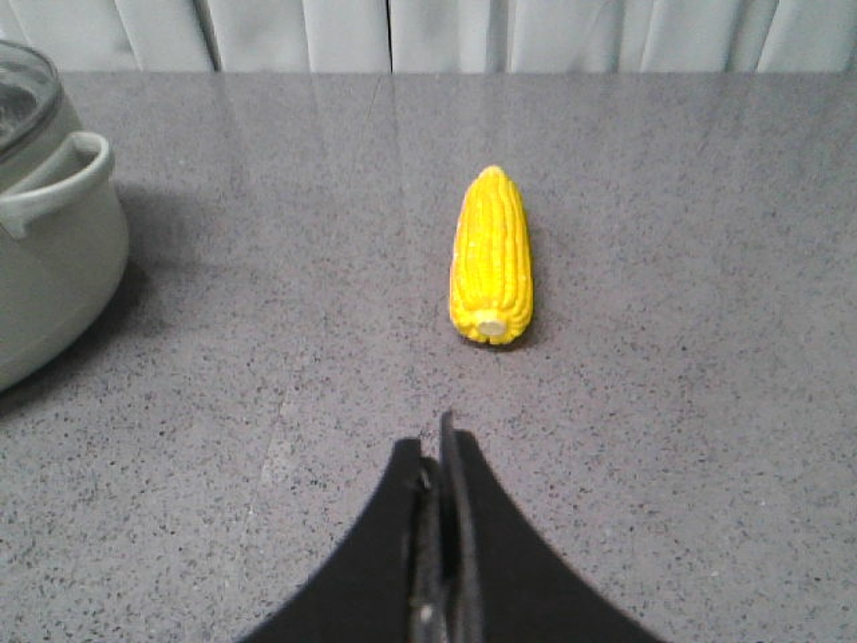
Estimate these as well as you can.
Only counting the approach direction, the pot located at x=63, y=227 is forward of the fingertip plane by 25.8 cm.
For alignment with the corn located at x=489, y=273, the direction of travel is right.
The sideways correction needed to align the end effector with the pot located at x=63, y=227 is 20.3 cm to the left.
